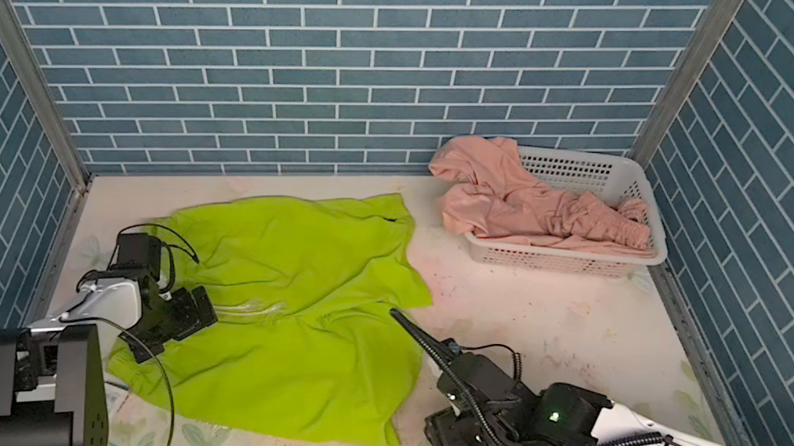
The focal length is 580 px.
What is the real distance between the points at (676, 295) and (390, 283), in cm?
56.3
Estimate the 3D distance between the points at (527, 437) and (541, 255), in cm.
49.1
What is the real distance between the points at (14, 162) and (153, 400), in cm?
50.6
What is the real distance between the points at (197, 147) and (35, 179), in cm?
32.1
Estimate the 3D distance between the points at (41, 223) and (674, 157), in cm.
125.8
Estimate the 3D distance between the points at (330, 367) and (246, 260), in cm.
27.1
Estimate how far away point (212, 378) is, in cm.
91.9
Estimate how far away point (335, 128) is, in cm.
119.5
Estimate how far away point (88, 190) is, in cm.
125.0
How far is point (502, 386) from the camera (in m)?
0.623
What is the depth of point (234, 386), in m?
0.921
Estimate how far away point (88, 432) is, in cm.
49.4
